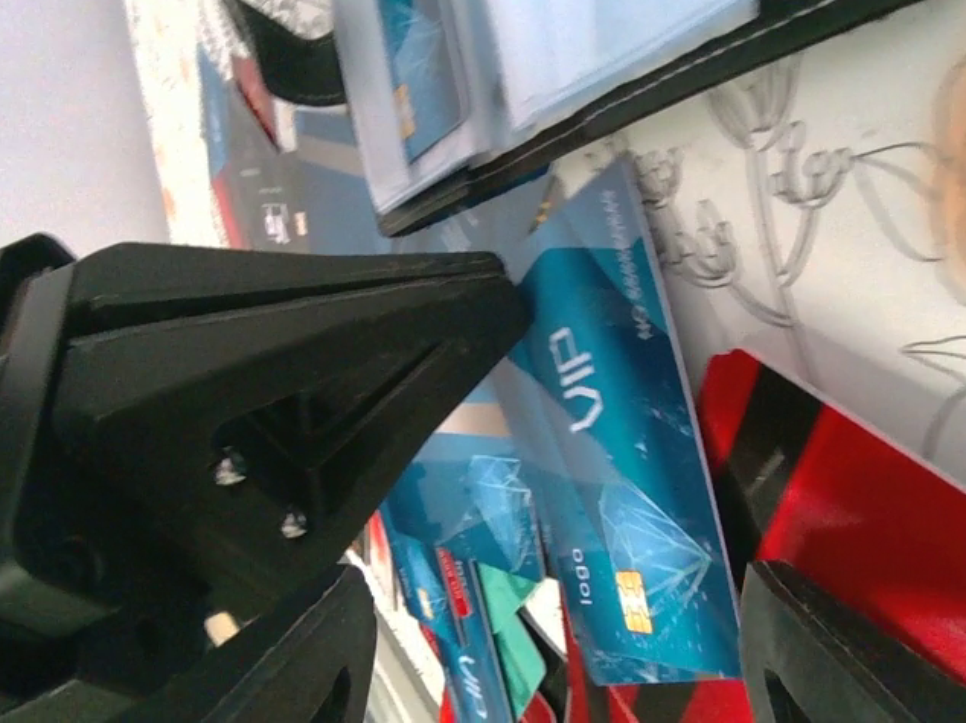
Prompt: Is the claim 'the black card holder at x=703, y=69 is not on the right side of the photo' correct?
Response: No.

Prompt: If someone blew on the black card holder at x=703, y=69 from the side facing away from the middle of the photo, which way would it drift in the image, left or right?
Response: Left.

